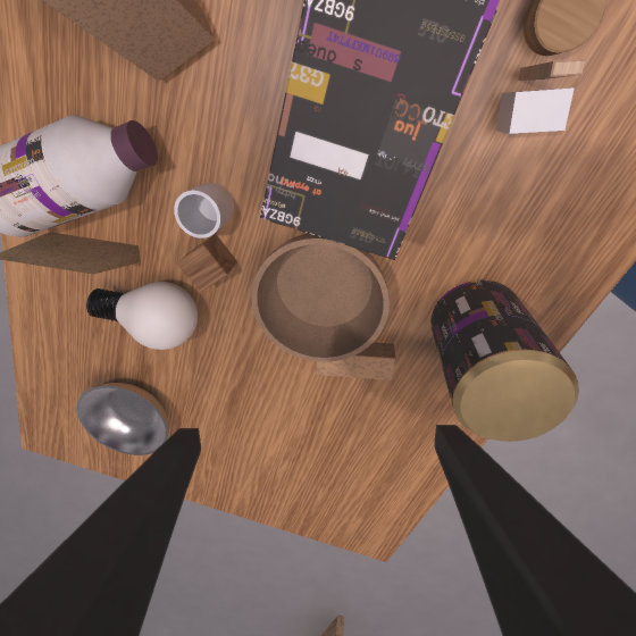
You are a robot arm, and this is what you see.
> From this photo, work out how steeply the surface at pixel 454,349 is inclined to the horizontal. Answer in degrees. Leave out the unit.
90
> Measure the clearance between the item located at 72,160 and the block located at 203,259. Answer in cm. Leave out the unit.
5.8
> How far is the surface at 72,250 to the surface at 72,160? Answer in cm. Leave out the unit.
9.0
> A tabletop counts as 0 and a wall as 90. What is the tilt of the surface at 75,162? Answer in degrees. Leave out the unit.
35
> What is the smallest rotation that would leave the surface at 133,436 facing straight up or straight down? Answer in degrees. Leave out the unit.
49
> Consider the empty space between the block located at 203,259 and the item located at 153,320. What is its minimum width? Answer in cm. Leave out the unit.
1.6
